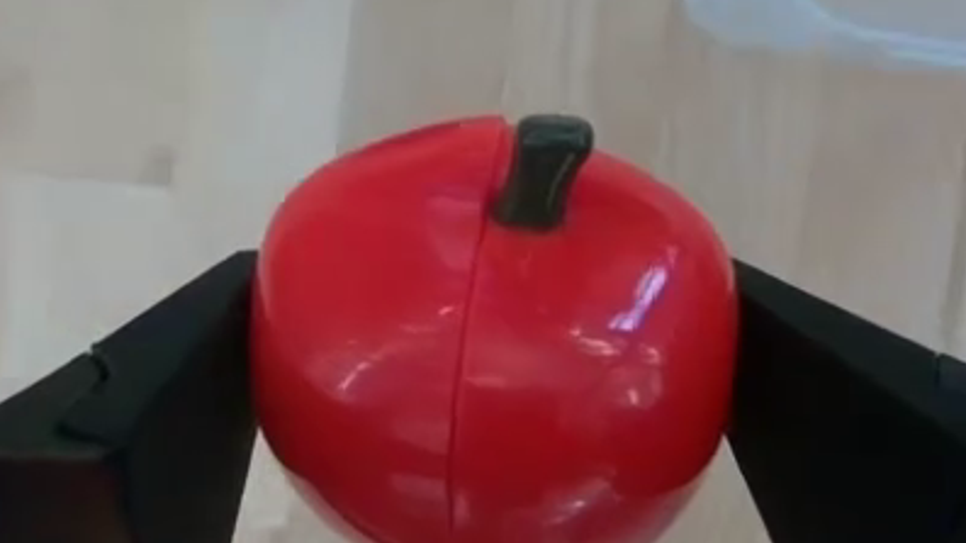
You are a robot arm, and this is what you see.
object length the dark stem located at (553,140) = 1.2 centimetres
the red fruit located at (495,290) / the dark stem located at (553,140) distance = 1.6 centimetres
